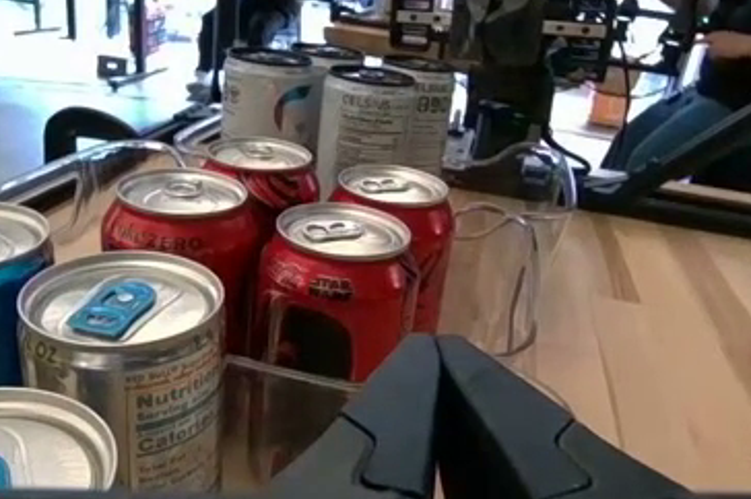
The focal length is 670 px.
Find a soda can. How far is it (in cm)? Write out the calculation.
Position in the image: (122, 328)
Edges: (25, 371), (221, 371)
Span in pixels = 221 - 25 = 196 px
True span ≈ 6.4 cm
Depth = focal length · true span / span in pixels = 670 · 6.4 / 196 = 21.9 cm
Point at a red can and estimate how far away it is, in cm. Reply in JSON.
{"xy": [337, 275], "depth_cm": 26.4}
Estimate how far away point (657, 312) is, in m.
0.442
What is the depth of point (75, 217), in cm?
46.3
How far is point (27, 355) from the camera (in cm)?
22.1
